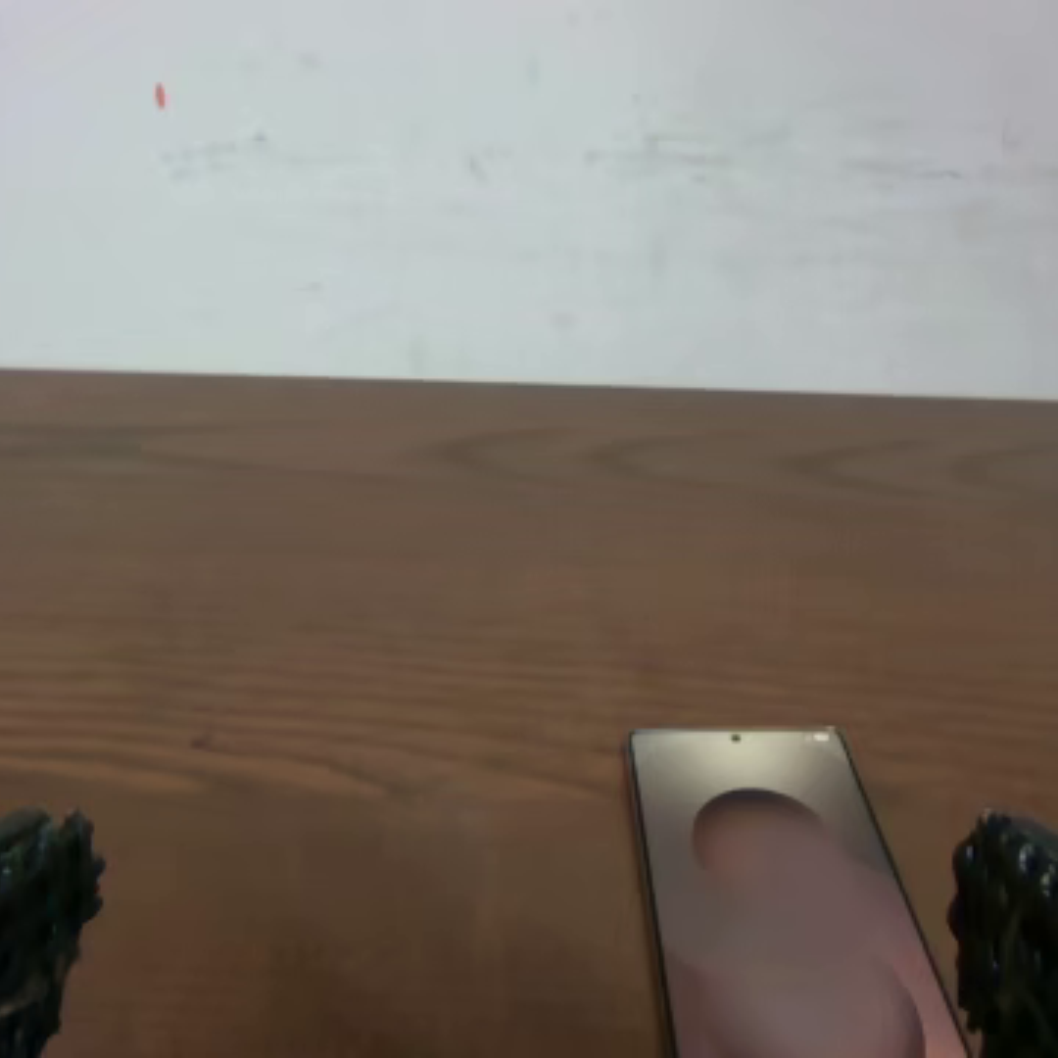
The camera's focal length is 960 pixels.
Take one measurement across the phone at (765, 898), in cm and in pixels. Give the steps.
Actual span ≈ 7.7 cm
Endpoints: (651, 913), (896, 882)
Span in the image = √((896 − 651)² + (913 − 882)²) = 247 px
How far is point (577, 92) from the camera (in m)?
0.53
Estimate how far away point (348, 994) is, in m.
0.26
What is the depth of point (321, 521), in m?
0.47
